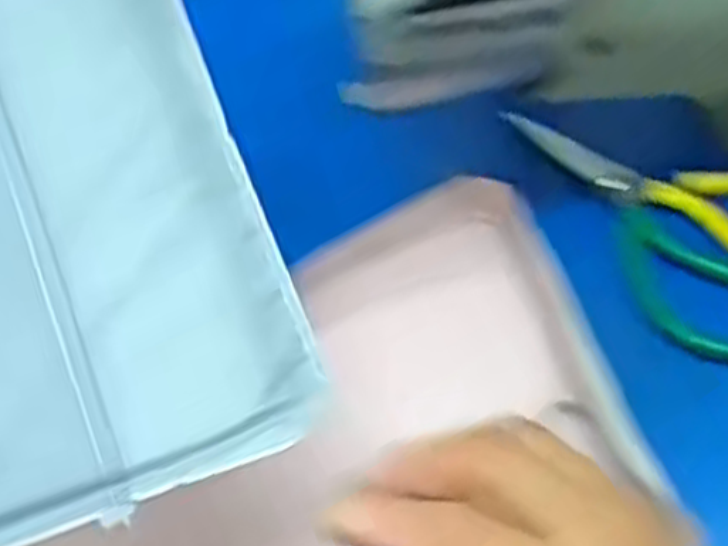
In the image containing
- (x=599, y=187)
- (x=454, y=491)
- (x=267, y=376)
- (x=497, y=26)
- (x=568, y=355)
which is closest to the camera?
(x=454, y=491)

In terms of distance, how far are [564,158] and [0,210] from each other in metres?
0.319

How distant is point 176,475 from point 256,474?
0.442 ft

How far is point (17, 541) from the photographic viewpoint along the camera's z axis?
0.321 m

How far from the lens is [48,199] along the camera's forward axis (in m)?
0.356

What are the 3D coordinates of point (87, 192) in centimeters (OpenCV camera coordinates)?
(-9.3, -2.7, 36.1)

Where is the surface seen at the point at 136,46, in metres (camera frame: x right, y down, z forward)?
(-0.082, -0.083, 0.388)

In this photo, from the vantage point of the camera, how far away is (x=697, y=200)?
54.1cm

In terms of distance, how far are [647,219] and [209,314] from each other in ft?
0.899

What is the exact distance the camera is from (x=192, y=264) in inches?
14.40

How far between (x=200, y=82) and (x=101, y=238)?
2.88 inches

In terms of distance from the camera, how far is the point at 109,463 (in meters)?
0.331

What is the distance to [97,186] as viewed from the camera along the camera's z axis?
1.193 feet

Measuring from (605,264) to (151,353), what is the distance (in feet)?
0.880

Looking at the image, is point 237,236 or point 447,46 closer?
point 237,236

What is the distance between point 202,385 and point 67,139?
97 mm

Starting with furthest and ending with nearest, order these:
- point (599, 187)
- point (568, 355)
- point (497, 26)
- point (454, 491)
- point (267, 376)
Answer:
1. point (599, 187)
2. point (568, 355)
3. point (497, 26)
4. point (267, 376)
5. point (454, 491)

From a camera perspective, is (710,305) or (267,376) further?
(710,305)

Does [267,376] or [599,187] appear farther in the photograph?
[599,187]

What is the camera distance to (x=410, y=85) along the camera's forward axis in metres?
0.469

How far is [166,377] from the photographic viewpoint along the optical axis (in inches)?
13.68

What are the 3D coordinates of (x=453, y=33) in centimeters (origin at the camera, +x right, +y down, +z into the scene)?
(3.8, -10.1, 44.3)

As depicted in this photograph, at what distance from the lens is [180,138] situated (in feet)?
1.250
